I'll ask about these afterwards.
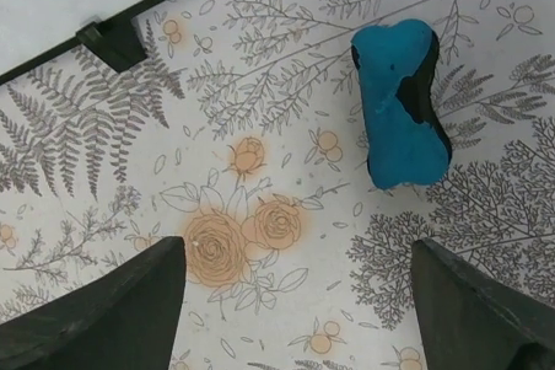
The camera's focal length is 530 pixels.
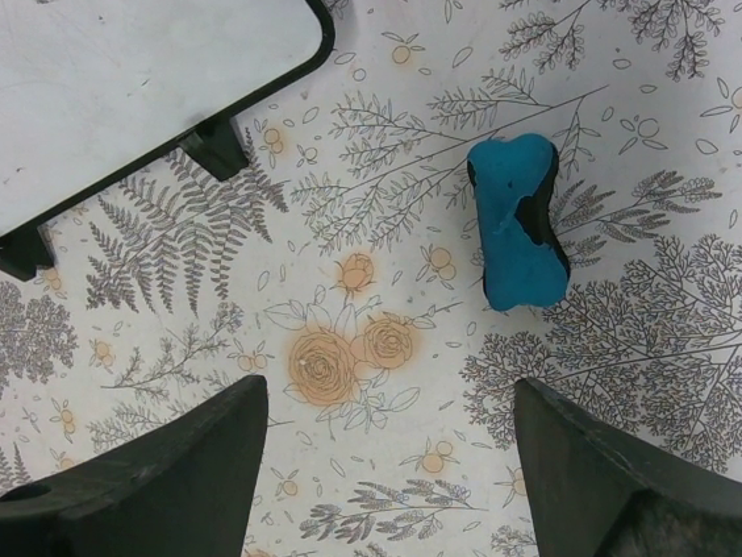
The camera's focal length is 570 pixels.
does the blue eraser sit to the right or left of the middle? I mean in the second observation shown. Right
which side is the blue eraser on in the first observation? Right
